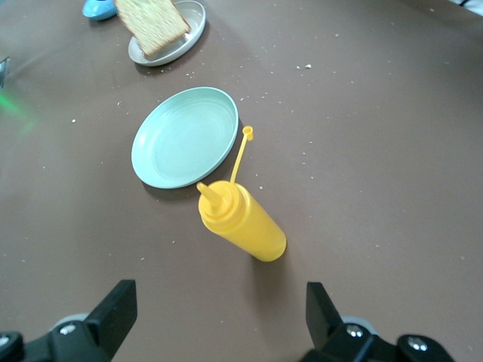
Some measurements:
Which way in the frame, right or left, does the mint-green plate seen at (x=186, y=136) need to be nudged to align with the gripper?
right
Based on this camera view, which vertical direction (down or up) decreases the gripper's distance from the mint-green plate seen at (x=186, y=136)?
up
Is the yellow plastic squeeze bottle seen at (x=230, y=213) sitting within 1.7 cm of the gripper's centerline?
no
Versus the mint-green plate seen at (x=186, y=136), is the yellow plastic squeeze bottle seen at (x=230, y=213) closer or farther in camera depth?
closer
